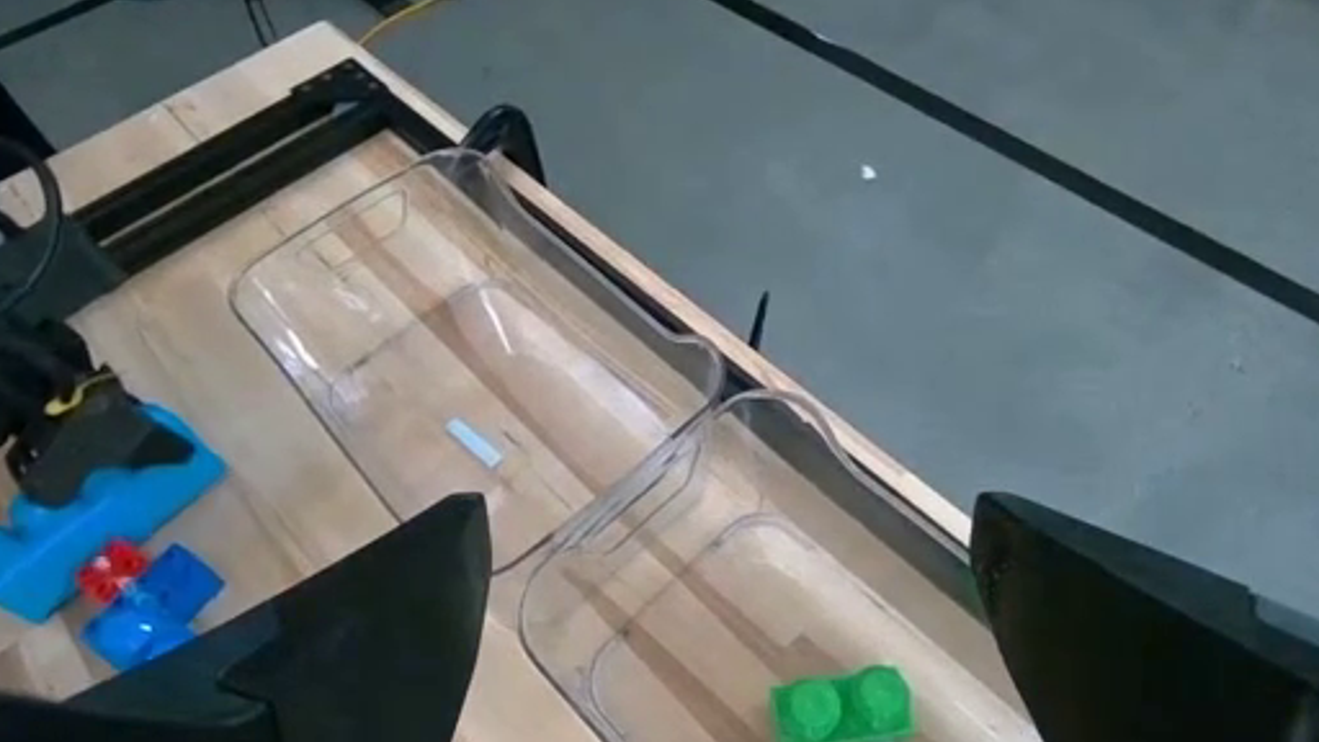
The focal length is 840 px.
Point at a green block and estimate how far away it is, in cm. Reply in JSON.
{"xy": [838, 712], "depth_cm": 38.1}
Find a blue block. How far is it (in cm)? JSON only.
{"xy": [19, 560], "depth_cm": 43.0}
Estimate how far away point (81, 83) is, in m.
2.210
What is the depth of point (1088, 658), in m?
0.083
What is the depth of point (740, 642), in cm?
43.9
